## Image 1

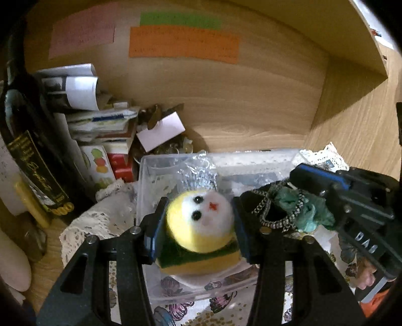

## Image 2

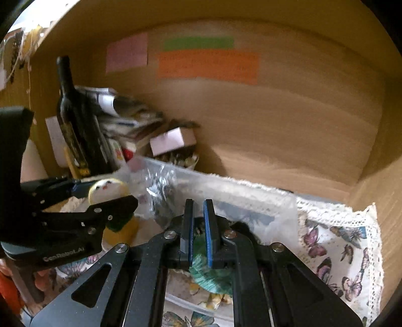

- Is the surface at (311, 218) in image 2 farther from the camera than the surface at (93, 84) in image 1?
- Yes.
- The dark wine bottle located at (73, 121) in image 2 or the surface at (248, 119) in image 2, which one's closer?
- The dark wine bottle located at (73, 121) in image 2.
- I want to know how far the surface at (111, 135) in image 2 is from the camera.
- Roughly 0.263 meters.
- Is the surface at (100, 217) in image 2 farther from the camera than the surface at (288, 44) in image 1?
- No.
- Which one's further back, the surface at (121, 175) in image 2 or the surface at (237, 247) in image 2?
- The surface at (121, 175) in image 2.
